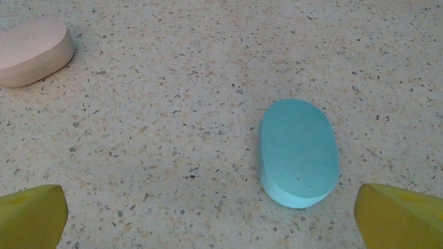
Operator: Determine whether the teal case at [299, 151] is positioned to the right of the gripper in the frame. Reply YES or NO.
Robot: YES
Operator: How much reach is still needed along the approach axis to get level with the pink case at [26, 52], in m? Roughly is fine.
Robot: It's 0.11 m.
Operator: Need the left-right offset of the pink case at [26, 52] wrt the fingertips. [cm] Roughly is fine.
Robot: It comes to 12 cm to the left.
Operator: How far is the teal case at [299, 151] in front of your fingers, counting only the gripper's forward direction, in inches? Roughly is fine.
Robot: Roughly 2 in ahead of the tips.
